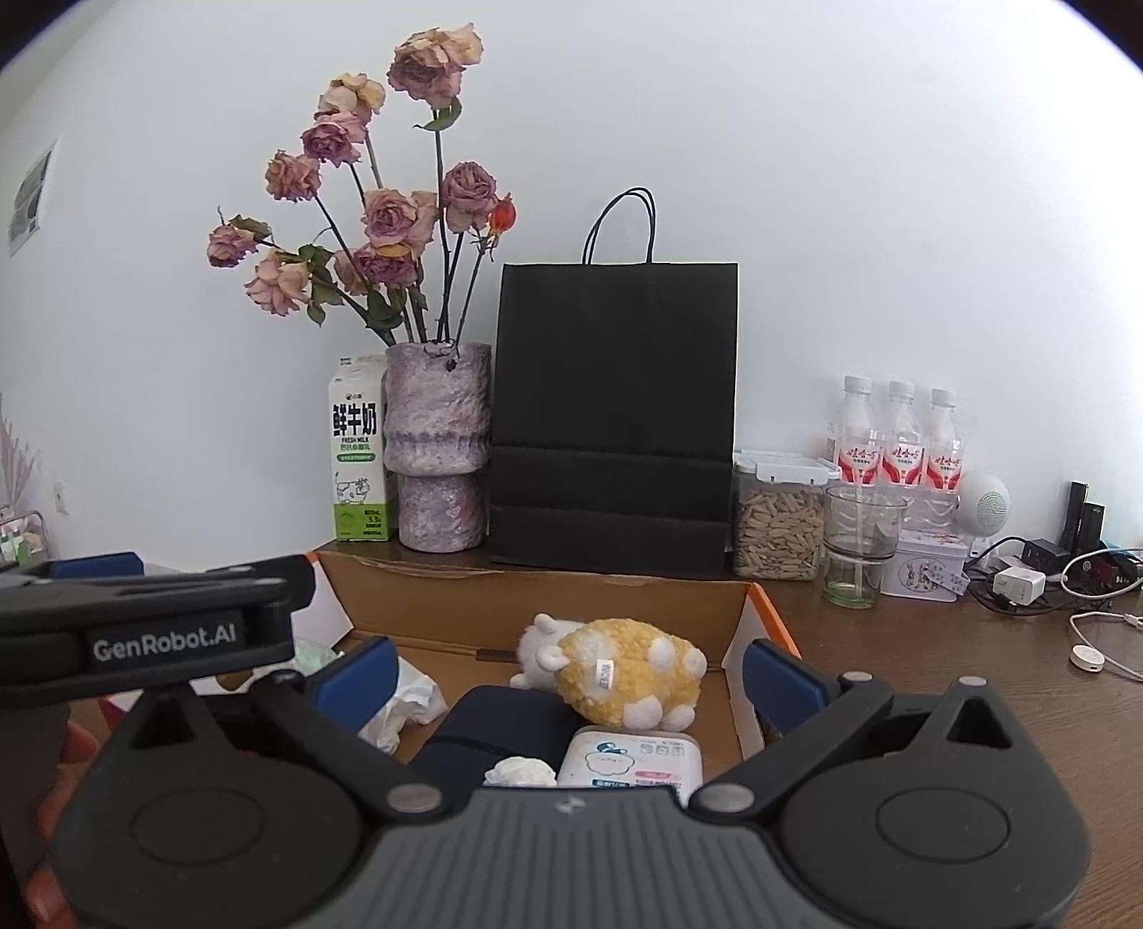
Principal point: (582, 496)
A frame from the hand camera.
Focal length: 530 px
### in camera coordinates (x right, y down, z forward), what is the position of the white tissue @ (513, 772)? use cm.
(-2.2, 9.8, 18.6)

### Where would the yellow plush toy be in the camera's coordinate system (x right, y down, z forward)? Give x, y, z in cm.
(2.2, 7.1, 23.3)

